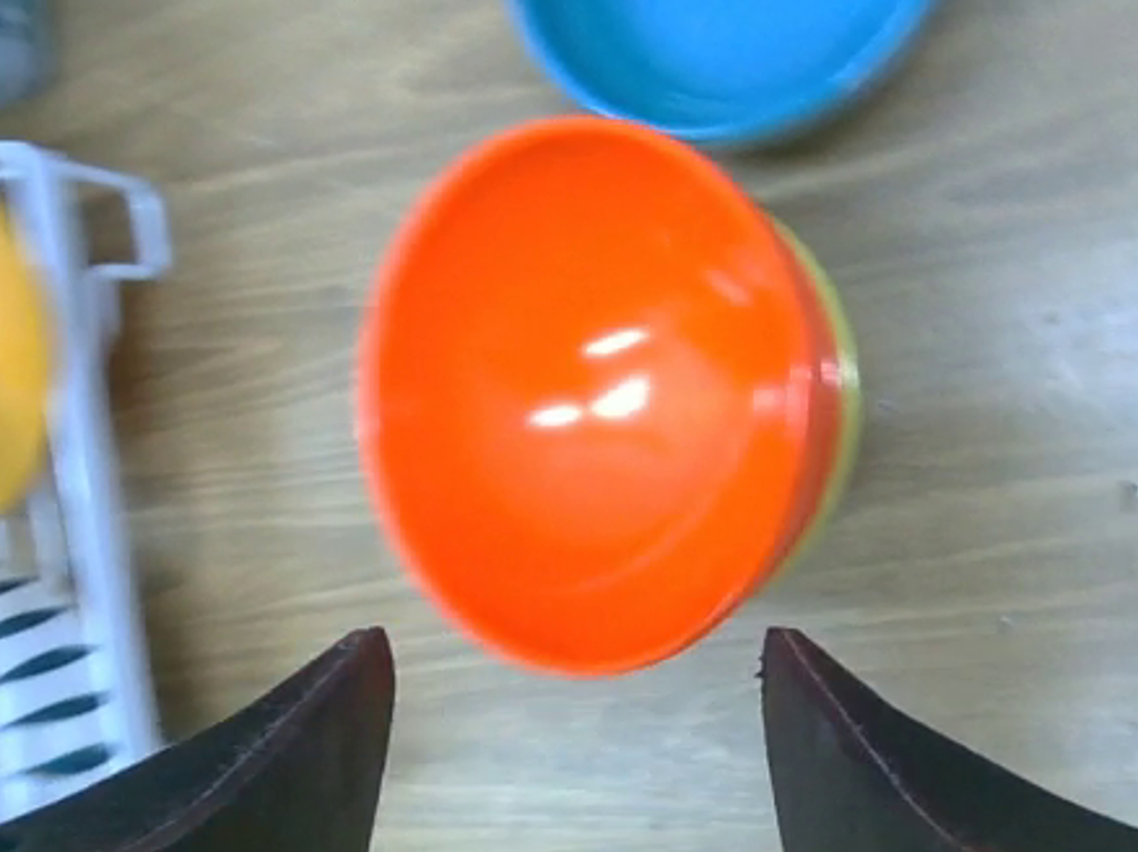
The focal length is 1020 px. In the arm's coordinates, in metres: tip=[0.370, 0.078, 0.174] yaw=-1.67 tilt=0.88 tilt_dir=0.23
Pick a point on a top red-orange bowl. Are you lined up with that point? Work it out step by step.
Top red-orange bowl: pixel (593, 346)
Going straight down, the gripper lands at: (688, 603)
Offset right in the image ≈ -0.029 m
Offset up in the image ≈ 0.054 m
Image right, in the arm's axes = (cos(yaw), sin(yaw)) = (cos(-1.67), sin(-1.67)) = (-0.099, -0.995)
Image up, in the arm's axes = (-sin(yaw), cos(yaw)) = (0.995, -0.099)
Move = offset right × image right + offset up × image up = -0.029 × (-0.099, -0.995) + 0.054 × (0.995, -0.099) = (0.057, 0.024) m
Target = tip + move = (0.370, 0.078) + (0.057, 0.024) = (0.427, 0.102) m
Distance to move = √(0.057² + 0.024²) = 0.062 m
Lined up (within 0.02 m)? 0.062 ≥ 0.02, so no
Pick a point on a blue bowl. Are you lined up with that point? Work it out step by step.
Blue bowl: pixel (697, 14)
Going straight down, the gripper lands at: (688, 603)
Offset right in the image ≈ -0.024 m
Offset up in the image ≈ 0.153 m
Image right, in the arm's axes = (cos(yaw), sin(yaw)) = (cos(-1.67), sin(-1.67)) = (-0.099, -0.995)
Image up, in the arm's axes = (-sin(yaw), cos(yaw)) = (0.995, -0.099)
Move = offset right × image right + offset up × image up = -0.024 × (-0.099, -0.995) + 0.153 × (0.995, -0.099) = (0.155, 0.009) m
Target = tip + move = (0.370, 0.078) + (0.155, 0.009) = (0.525, 0.087) m
Distance to move = √(0.155² + 0.009²) = 0.155 m
Lined up (within 0.02 m)? 0.155 ≥ 0.02, so no
